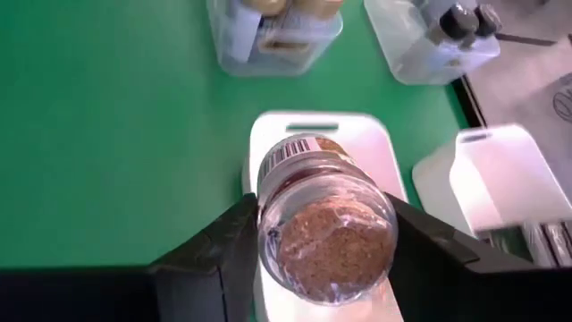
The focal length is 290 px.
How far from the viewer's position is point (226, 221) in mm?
81

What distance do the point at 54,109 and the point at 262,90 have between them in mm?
209

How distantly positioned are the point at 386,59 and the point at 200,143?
0.321 m

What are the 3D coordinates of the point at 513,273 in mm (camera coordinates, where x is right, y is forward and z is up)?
(35, 45, -17)

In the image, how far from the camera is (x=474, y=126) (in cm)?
45.7

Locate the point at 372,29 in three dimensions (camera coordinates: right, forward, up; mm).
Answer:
(140, 469, 214)

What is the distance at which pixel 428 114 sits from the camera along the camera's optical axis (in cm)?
44.0

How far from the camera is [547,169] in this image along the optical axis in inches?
14.41

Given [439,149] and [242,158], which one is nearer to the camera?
[242,158]

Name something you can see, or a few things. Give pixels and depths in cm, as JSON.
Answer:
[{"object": "round spice jar", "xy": [326, 230], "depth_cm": 7.5}]

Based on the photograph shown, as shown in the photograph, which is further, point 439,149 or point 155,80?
point 439,149

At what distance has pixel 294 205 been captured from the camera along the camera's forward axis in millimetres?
79

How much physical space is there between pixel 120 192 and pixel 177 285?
257mm

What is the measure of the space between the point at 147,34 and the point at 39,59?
0.105 m

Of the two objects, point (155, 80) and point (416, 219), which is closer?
point (416, 219)

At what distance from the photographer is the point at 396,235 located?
0.263 feet

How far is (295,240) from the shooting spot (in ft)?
0.248

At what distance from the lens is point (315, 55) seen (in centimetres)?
35.2
